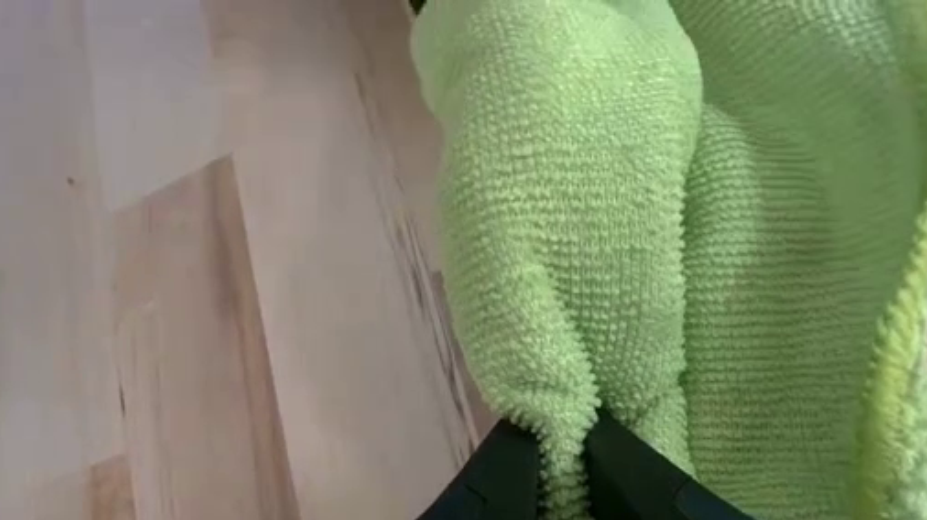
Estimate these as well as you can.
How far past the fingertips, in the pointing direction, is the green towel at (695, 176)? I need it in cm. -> Around 3.6 cm forward.
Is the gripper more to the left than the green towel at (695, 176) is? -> Yes
